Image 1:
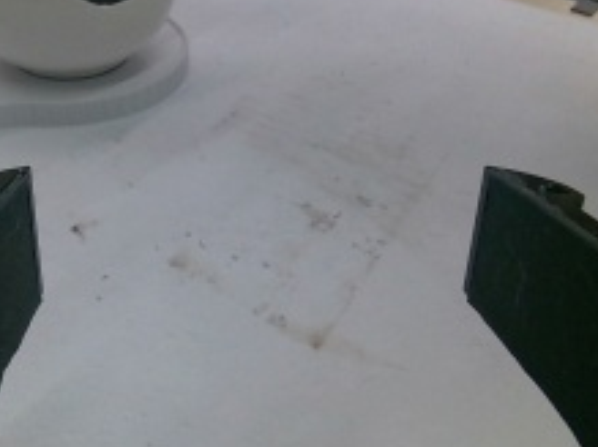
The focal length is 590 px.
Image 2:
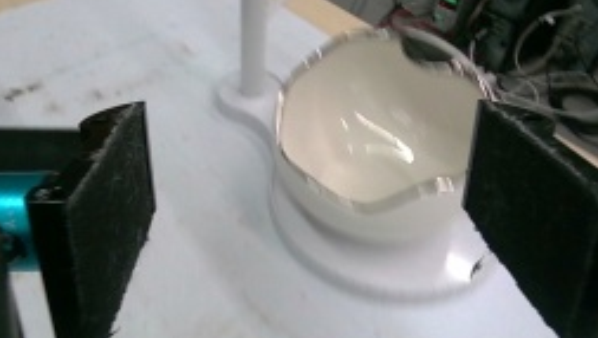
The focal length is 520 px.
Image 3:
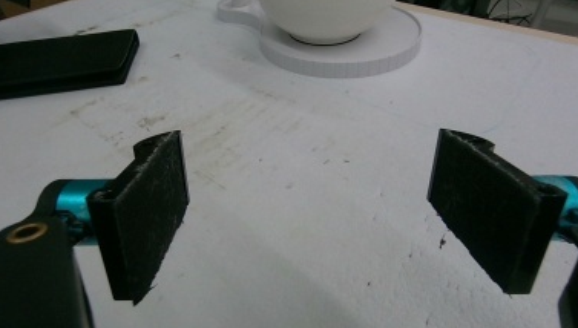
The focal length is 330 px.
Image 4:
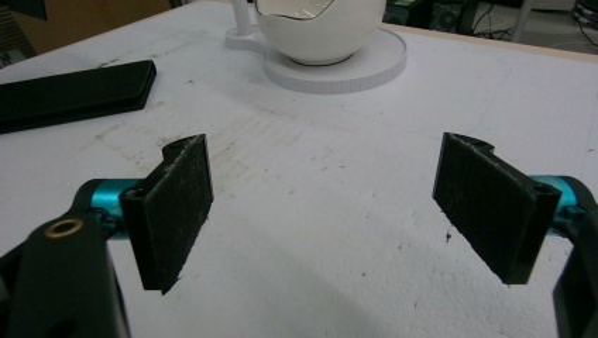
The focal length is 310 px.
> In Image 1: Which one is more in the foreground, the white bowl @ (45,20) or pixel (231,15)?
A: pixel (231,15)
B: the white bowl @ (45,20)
B
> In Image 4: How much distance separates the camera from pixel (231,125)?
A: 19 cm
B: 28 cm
B
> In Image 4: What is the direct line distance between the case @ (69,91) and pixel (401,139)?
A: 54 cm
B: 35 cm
B
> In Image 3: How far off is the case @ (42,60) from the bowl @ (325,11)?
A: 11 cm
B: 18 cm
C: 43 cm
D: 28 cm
D
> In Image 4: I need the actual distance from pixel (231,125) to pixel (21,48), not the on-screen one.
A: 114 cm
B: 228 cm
B
